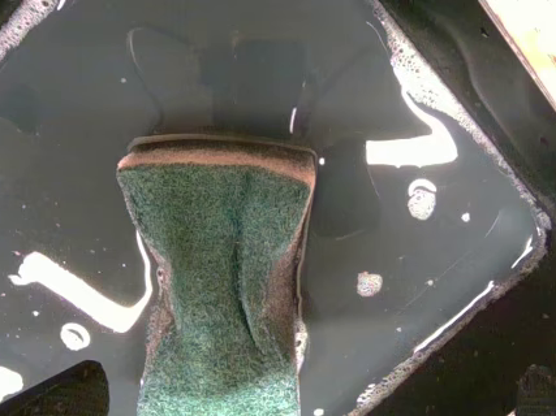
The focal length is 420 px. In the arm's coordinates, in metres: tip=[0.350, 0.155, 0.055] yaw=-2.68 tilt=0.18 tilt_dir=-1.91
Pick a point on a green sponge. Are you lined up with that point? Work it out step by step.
Green sponge: pixel (222, 286)
Spot straight below the gripper: (294, 303)
Error right in the picture ≈ -0.021 m
Error up in the picture ≈ 0.011 m
Picture right, in the arm's axes = (cos(yaw), sin(yaw)) = (cos(-2.68), sin(-2.68)) = (-0.895, -0.445)
Picture up, in the arm's axes = (-sin(yaw), cos(yaw)) = (0.445, -0.895)
Move = error right × picture right + error up × picture up = -0.021 × (-0.895, -0.445) + 0.011 × (0.445, -0.895) = (0.024, 0.000) m
Target = tip + move = (0.350, 0.155) + (0.024, 0.000) = (0.374, 0.155) m
Length of the move = √(0.024² + 0.000²) = 0.024 m
Lined up (within 0.02 m)? 0.024 ≥ 0.02, so no
